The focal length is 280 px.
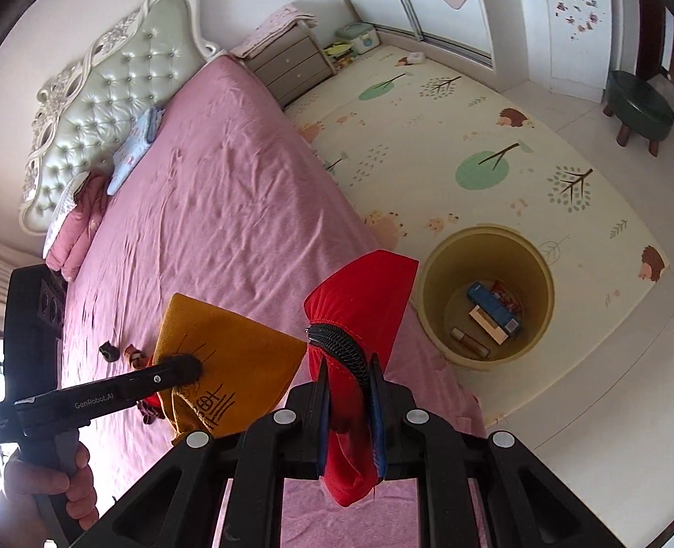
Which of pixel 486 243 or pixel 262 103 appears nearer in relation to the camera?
pixel 486 243

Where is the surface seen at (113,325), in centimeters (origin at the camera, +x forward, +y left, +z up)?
(65.8, 68.8, -14.3)

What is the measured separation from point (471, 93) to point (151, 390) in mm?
1424

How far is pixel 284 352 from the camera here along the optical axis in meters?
0.19

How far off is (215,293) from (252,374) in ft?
0.96

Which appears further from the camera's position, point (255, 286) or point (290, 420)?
point (255, 286)

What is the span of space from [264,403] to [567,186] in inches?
41.13

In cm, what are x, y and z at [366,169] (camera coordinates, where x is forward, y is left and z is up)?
(106.9, -11.2, 41.6)

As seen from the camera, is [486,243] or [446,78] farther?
[446,78]

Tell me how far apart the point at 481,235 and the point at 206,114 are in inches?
37.84

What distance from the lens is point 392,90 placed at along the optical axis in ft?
3.91

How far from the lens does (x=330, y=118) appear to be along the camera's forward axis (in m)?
1.30

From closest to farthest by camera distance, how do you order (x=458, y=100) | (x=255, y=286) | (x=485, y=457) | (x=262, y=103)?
(x=485, y=457)
(x=255, y=286)
(x=262, y=103)
(x=458, y=100)

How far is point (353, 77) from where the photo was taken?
1.38 m

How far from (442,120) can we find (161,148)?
1210 mm

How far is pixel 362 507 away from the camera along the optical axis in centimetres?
21.6

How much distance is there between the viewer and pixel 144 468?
1.363ft

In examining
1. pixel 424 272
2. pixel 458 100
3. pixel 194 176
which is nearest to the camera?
pixel 424 272

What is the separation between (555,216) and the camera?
26.97 inches

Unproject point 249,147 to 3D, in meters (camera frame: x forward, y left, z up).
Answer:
(0.558, 0.192, 0.278)

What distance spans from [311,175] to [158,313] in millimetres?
429

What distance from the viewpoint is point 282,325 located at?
1.162 feet

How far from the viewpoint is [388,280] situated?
12.7 centimetres
